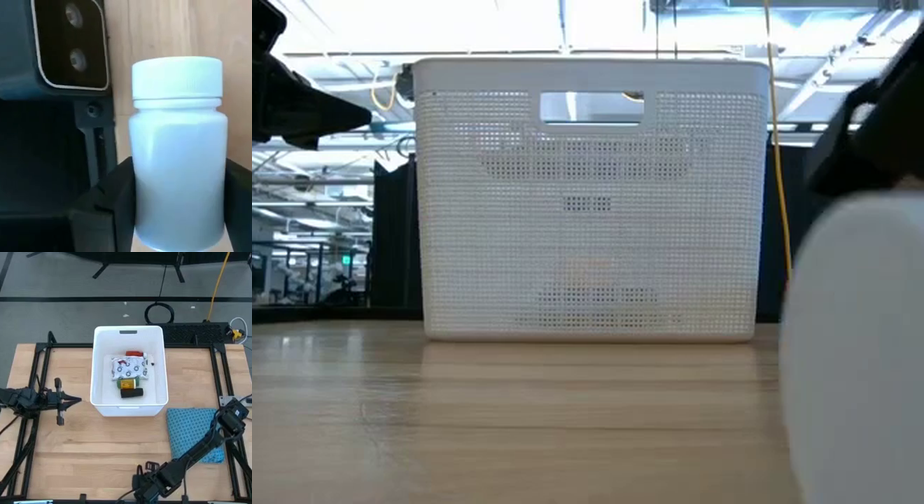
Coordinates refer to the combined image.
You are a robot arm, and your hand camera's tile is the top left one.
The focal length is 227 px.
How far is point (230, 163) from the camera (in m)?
0.096
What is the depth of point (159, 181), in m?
0.080
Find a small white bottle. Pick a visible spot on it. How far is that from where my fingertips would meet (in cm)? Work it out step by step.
Where the fingertips would meet: pixel (175, 164), depth ~ 10.9 cm
Small white bottle: pixel (178, 154), depth ~ 7.7 cm
Ahead = object depth - fingertip depth = 7.7 - 10.9 = -3.2 cm
Right of the fingertips ~ -0.2 cm
Down from the fingertips ~ -0.9 cm
Distance = sqrt(ahead**2 + right**2 + down**2) = sqrt((-3.2)**2 + (-0.2)**2 + (-0.9)**2) = 3.3 cm
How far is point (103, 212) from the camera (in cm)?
5.8
